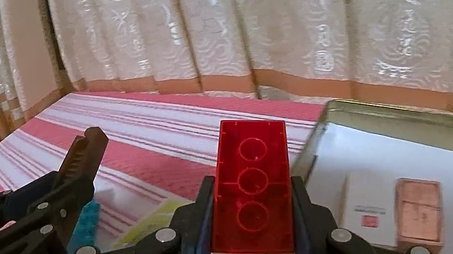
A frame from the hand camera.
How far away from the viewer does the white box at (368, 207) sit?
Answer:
0.178 m or so.
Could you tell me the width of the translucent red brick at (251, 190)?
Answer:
About 0.032 m.
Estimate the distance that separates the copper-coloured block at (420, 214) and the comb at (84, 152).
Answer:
Approximately 0.257 m.
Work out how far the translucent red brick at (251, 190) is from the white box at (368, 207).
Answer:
It comes to 0.117 m.
